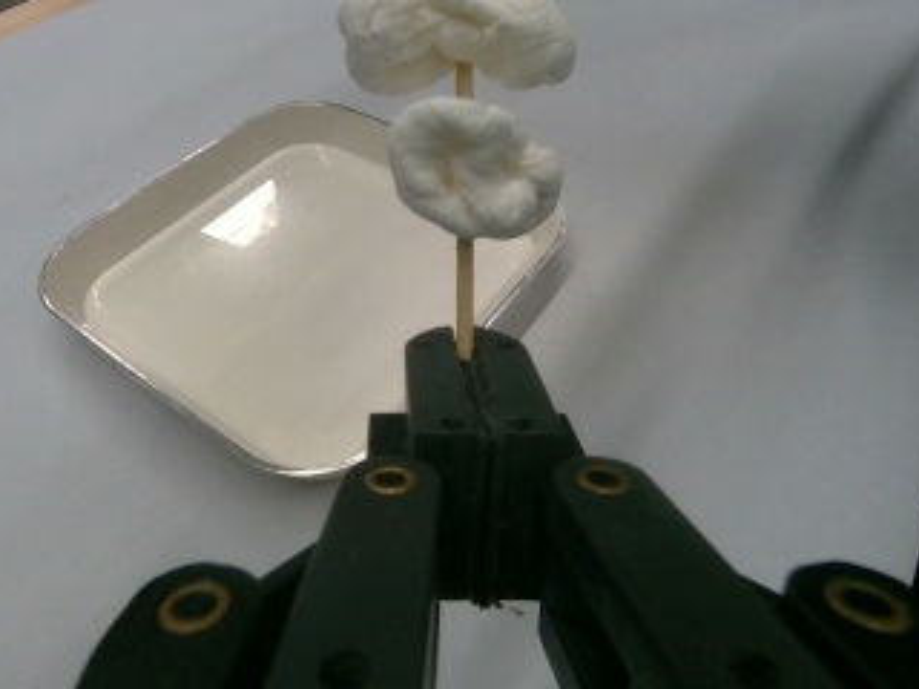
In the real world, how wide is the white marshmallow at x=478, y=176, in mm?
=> 27 millimetres
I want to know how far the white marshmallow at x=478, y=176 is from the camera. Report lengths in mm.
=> 99 millimetres
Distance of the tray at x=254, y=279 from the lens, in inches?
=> 9.3 inches
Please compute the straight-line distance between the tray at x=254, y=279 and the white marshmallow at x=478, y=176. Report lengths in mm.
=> 153 millimetres
